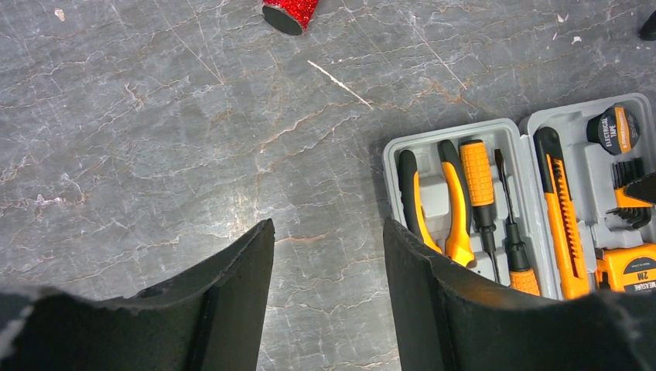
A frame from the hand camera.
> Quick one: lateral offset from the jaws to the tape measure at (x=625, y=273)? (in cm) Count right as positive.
26.0
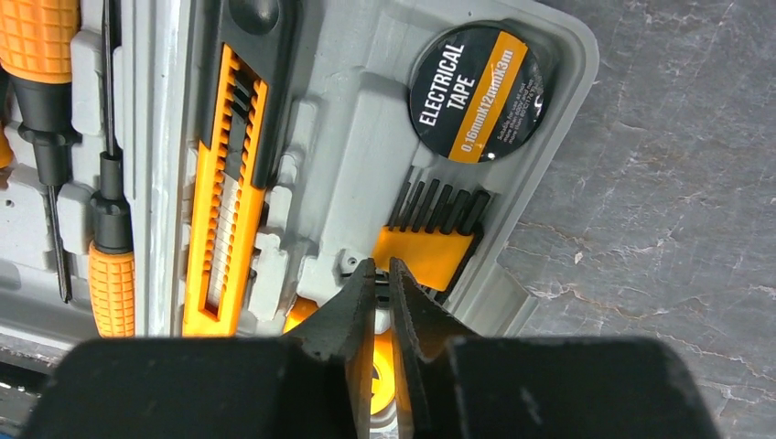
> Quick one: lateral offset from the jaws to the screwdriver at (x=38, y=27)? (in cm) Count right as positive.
-10.4
